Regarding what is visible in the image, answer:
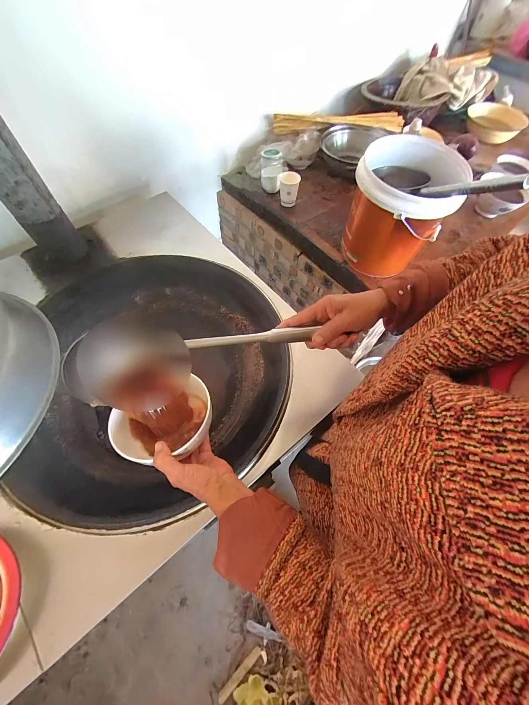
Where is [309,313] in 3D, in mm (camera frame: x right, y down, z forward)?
(64, -55, 379)

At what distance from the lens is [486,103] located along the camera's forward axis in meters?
1.178

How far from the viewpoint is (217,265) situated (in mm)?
746

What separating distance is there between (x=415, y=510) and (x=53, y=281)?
86.1 cm

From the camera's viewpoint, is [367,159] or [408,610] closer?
[408,610]

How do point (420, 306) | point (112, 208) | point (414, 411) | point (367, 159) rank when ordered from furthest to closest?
point (112, 208), point (367, 159), point (420, 306), point (414, 411)

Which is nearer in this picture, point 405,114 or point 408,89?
point 405,114

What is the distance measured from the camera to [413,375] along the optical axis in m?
0.197

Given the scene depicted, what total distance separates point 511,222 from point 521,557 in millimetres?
1285

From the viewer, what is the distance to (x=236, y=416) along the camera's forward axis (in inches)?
25.15

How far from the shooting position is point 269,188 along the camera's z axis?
999 millimetres

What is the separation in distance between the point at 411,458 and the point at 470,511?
0.049 m

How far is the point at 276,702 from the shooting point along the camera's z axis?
79.5 centimetres

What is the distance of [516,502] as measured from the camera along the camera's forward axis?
0.114 m

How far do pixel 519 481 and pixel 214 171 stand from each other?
1.228m

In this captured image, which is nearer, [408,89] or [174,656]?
[174,656]

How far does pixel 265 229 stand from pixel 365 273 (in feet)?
1.366

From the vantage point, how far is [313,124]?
1.032 m

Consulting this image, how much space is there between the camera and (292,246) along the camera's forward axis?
3.157 ft

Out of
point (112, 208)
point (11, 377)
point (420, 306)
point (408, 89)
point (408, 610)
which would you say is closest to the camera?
point (408, 610)

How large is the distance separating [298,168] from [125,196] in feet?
2.099

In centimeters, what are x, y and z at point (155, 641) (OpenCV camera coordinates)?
(-36.3, 96.2, 88.4)

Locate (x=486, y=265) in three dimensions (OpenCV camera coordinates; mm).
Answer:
(211, -82, 255)
